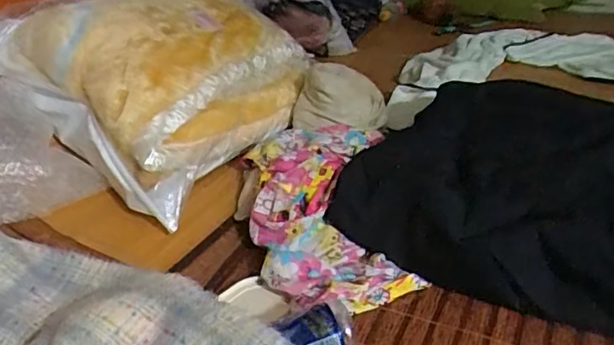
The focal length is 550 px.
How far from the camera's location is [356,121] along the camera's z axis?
89.6 centimetres

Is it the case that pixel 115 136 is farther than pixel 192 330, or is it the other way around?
pixel 115 136

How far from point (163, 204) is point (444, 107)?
444 millimetres

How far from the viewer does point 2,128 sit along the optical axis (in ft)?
2.37

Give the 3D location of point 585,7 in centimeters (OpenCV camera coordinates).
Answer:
(72.3, -42.9, 143.3)

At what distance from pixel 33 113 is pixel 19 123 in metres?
0.05

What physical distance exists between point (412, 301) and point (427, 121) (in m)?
0.29

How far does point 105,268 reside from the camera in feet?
2.19

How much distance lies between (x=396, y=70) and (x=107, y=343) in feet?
3.30

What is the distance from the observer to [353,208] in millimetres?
728

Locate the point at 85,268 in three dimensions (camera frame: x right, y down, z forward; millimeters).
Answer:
(-269, 117, 670)

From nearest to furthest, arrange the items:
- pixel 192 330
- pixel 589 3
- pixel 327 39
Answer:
pixel 192 330 < pixel 327 39 < pixel 589 3

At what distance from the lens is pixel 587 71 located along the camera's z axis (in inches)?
43.92

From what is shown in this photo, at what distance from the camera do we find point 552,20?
140.8 centimetres

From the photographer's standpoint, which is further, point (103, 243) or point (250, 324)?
point (103, 243)

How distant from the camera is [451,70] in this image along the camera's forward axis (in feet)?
3.45

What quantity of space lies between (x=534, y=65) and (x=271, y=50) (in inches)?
23.36

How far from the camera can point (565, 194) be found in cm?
64.2

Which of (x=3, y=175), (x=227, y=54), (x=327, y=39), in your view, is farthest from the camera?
(x=327, y=39)

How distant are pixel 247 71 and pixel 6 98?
14.15 inches

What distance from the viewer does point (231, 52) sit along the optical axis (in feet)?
2.90

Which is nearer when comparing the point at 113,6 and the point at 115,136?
the point at 115,136

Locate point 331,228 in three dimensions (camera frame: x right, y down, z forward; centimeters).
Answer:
(3.2, 7.3, 72.4)
